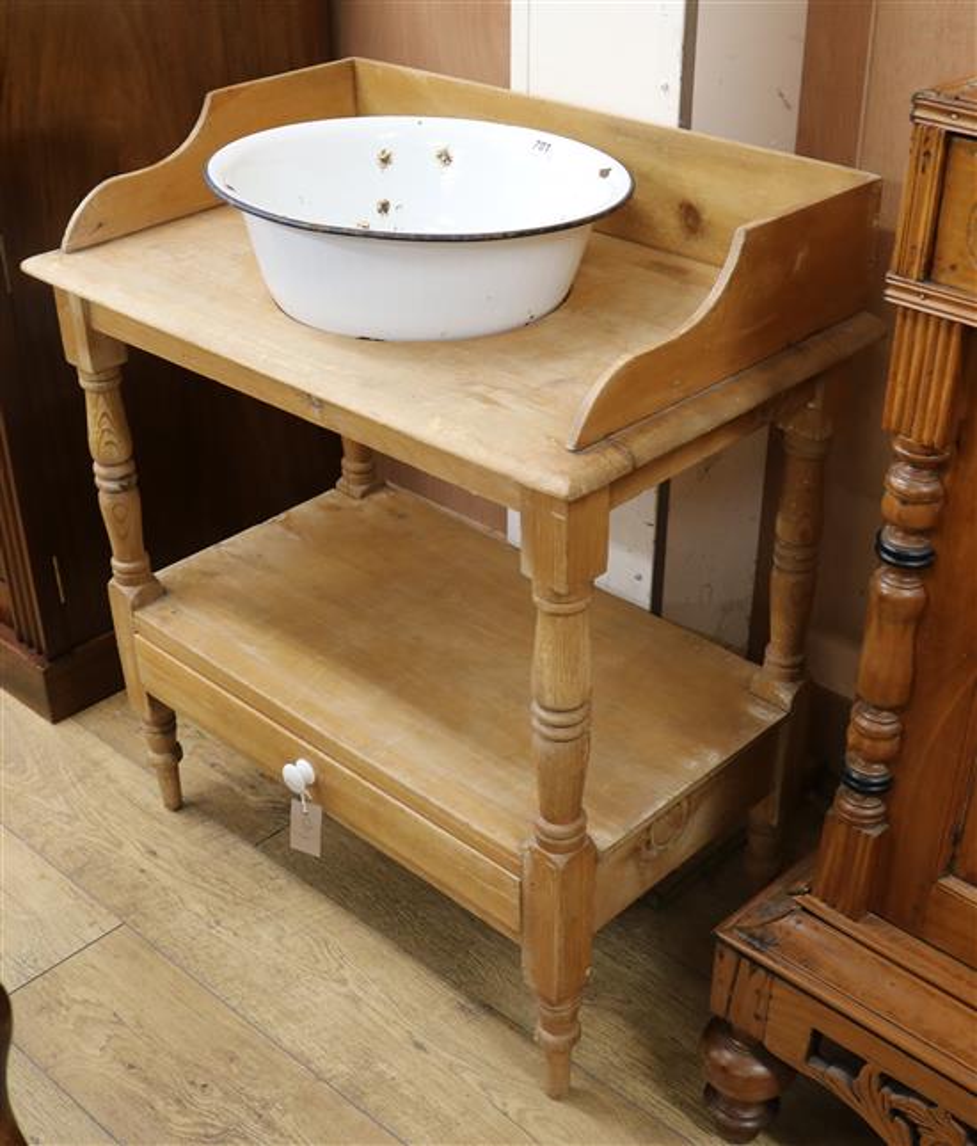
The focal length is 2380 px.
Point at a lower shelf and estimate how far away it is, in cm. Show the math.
Pixel: (450, 693)
Opposite edges: (162, 597), (754, 800)
Size in pixels = √((754 - 162)² + (800 - 597)²) = 626 px
Real size ≈ 69.8 cm
Distance from the camera = focal length · real size / size in pixels = 2380 · 69.8 / 626 = 265.4 cm
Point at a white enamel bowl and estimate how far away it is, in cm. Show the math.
Pixel: (416, 219)
Opposite edges: (210, 183), (619, 205)
Size in pixels = √((619 - 210)² + (205 - 183)²) = 410 px
Real size ≈ 42.9 cm
Distance from the camera = focal length · real size / size in pixels = 2380 · 42.9 / 410 = 249.0 cm
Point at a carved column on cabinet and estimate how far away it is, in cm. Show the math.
Pixel: (894, 603)
Opposite edges: (846, 912), (931, 315)
Size in pixels = √((931 - 846)² + (912 - 315)²) = 603 px
Real size ≈ 55.6 cm
Distance from the camera = focal length · real size / size in pixels = 2380 · 55.6 / 603 = 219.4 cm
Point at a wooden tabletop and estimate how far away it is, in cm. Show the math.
Pixel: (423, 386)
Opposite edges: (25, 265), (864, 343)
Size in pixels = √((864 - 25)² + (343 - 265)²) = 843 px
Real size ≈ 83.3 cm
Distance from the camera = focal length · real size / size in pixels = 2380 · 83.3 / 843 = 235.2 cm
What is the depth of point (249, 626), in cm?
275.1
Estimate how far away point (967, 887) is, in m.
2.289
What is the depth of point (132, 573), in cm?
279.0
